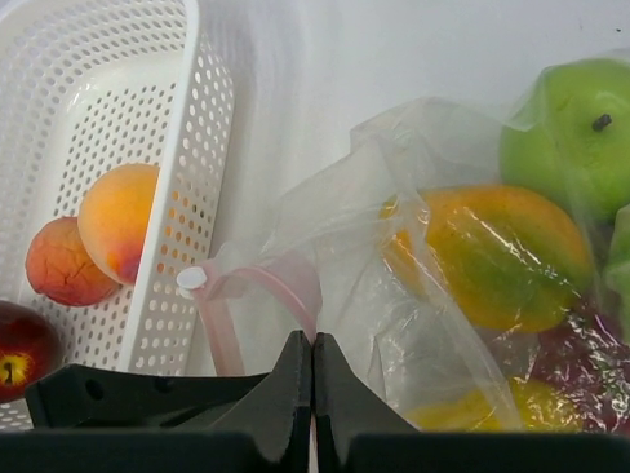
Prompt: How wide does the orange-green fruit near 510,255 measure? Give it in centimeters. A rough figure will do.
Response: Maybe 7 centimeters.

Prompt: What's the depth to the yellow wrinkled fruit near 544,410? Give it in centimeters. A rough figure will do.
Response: It's about 23 centimeters away.

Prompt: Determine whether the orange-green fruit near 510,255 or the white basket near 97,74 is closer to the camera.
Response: It's the orange-green fruit.

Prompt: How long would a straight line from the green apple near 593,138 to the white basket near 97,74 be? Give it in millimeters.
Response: They're about 416 millimeters apart.

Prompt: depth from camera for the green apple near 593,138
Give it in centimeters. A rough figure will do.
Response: The depth is 22 centimeters.

